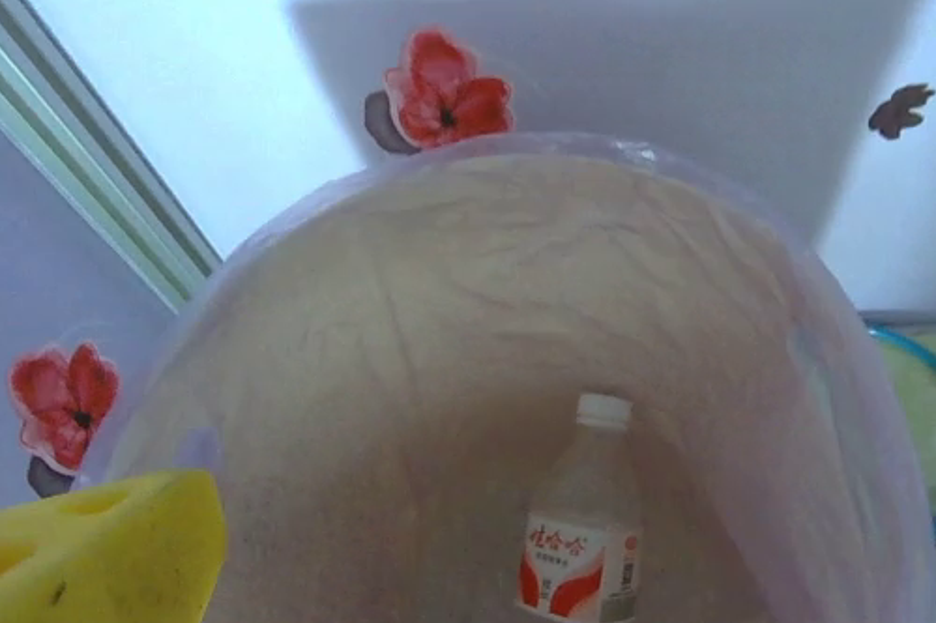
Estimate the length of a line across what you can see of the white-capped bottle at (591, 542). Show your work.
Real span ≈ 6.3 cm
Edge pixels: (524, 532), (639, 550)
Span in the image = √((639 − 524)² + (550 − 532)²) = 116 px
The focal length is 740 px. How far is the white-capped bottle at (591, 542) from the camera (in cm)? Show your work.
Distance from the camera = focal length × real span ÷ span in the image = 740 × 6.3 ÷ 116 = 40.2 cm
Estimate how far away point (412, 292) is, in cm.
35.2
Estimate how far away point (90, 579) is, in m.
0.069
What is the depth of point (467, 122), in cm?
42.9
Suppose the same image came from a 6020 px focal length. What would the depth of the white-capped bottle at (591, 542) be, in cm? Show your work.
Distance from the camera = focal length × real span ÷ span in the image = 6020 × 6.3 ÷ 116 = 326.9 cm
